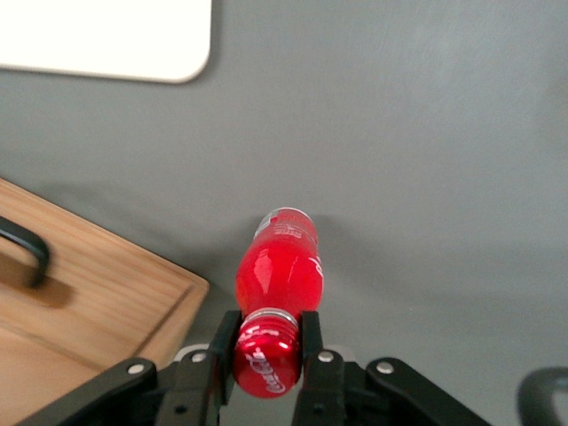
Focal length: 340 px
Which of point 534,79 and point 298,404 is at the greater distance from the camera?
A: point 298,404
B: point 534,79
B
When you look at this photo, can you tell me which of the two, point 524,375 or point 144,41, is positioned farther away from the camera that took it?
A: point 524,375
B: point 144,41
A
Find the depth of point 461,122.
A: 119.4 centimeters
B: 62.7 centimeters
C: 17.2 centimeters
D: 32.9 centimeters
D
